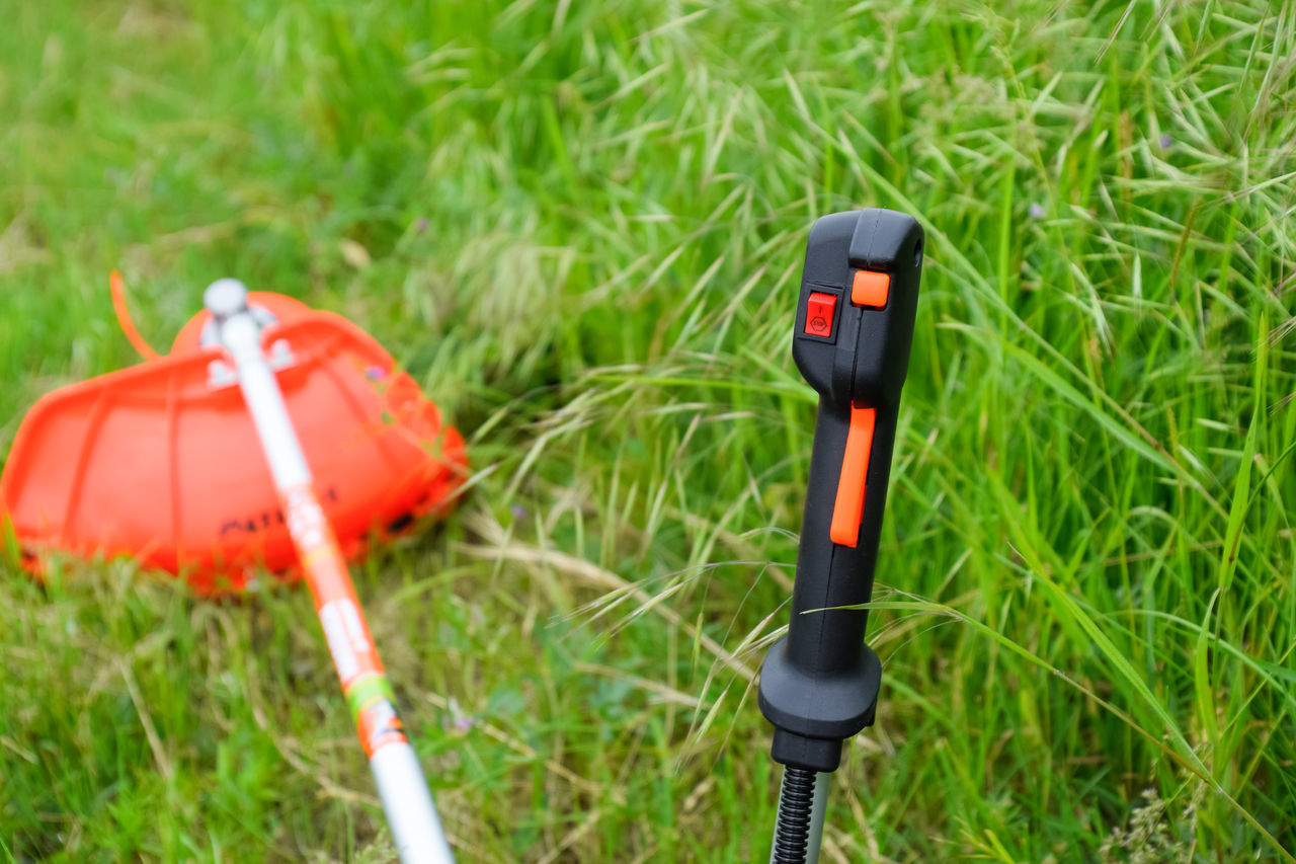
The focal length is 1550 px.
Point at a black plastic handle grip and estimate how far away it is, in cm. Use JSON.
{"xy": [841, 474], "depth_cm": 58.4}
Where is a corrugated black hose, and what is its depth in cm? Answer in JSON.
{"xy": [794, 816], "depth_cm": 61.9}
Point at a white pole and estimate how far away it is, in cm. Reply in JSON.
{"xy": [328, 585], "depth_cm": 79.3}
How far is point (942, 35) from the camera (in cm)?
81.1
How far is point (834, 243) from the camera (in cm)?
55.8
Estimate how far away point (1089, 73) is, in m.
0.745
